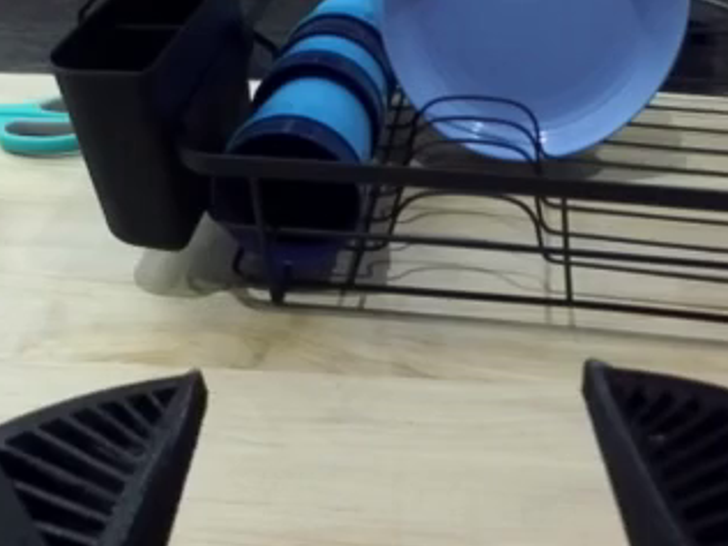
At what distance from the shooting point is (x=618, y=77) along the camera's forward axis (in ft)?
1.662

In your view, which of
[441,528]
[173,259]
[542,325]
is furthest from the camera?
[173,259]

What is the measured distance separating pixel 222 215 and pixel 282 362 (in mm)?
78

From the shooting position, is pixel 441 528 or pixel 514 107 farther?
pixel 514 107

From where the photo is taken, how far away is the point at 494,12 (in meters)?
0.514

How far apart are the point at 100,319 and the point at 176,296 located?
0.040 metres

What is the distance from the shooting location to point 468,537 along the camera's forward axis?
330mm

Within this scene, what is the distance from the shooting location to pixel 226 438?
37.3 cm

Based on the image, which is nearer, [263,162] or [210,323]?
[263,162]

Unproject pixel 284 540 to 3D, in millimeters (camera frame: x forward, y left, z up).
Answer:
(331, 31, -106)

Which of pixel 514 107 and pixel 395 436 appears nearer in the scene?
pixel 395 436

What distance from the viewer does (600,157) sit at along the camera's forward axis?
559 mm

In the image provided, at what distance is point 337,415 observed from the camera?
38.2 centimetres

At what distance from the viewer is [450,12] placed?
1.694 ft

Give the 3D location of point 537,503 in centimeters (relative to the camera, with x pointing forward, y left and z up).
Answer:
(34.1, -7.1, -9.5)

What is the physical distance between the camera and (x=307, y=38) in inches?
19.64

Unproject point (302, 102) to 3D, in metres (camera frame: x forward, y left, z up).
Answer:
(0.426, 0.030, 0.085)

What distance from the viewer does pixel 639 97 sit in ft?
1.634

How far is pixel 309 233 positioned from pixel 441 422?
0.112 metres

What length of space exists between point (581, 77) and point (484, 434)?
251 millimetres

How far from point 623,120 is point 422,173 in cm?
19.5

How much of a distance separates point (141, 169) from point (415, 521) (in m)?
0.202

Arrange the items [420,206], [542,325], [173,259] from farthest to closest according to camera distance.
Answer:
[420,206]
[173,259]
[542,325]
